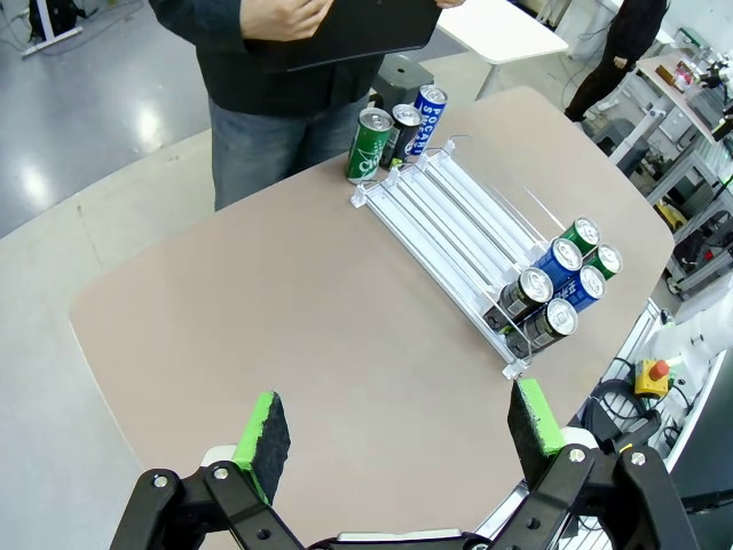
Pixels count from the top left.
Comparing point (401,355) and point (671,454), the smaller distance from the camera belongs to point (401,355).
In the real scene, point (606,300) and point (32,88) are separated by 292 cm, point to point.
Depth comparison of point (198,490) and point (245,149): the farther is point (245,149).
